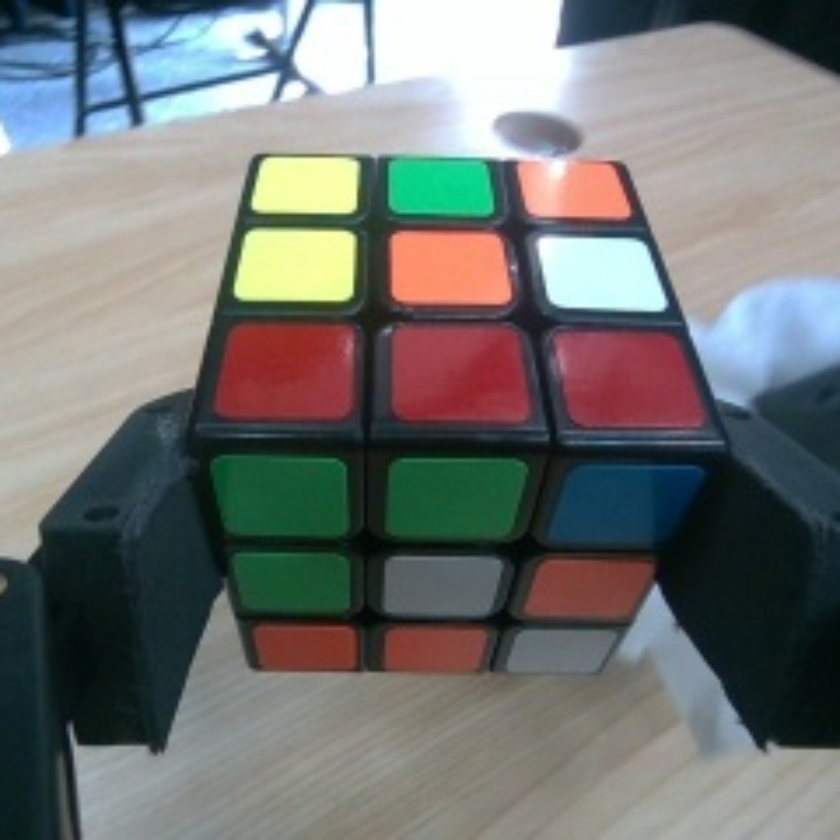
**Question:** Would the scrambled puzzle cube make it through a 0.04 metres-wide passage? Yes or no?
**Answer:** no

